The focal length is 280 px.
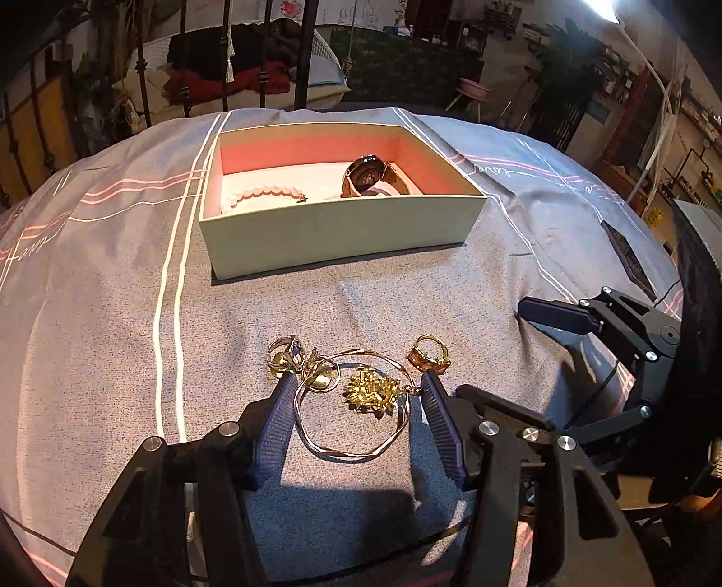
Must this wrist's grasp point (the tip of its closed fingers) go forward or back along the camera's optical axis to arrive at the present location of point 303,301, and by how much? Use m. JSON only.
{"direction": "forward", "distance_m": 0.029}

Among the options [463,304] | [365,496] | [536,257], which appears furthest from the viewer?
[536,257]

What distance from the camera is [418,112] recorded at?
201.2 centimetres

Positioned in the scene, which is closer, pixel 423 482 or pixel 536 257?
pixel 423 482

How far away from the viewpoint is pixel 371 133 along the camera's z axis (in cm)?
25.5

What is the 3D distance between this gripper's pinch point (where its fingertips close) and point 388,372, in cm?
1.7

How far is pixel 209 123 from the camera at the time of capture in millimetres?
281

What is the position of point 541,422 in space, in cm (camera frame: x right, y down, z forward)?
(7.6, 5.0, 9.1)

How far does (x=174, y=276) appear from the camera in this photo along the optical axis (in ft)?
0.502

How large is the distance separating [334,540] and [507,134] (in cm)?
72.5

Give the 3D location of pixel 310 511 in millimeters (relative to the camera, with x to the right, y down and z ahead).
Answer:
(-21, 85, 90)

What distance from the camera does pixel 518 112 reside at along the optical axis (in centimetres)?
199.2

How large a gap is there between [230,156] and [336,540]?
11.88 inches

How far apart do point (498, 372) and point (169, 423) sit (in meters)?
0.179

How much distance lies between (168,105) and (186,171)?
118.5cm

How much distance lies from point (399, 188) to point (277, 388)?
205mm

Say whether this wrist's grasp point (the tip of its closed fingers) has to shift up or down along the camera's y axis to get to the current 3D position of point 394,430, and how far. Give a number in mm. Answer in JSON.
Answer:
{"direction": "down", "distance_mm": 24}

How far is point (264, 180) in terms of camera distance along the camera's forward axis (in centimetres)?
23.5

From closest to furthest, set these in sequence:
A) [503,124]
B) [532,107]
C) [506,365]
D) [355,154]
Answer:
[506,365]
[355,154]
[532,107]
[503,124]

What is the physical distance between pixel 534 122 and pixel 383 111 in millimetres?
2439

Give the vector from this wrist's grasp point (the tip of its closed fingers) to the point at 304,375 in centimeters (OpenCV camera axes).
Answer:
(-2.7, 0.0, 0.1)

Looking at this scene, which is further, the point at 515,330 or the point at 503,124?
the point at 503,124

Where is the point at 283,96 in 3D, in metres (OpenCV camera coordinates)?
(-0.349, -0.940, 0.963)

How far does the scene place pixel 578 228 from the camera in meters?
0.281

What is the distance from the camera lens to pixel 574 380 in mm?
141

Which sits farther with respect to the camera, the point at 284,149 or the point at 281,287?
the point at 284,149

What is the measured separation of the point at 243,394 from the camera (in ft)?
0.390
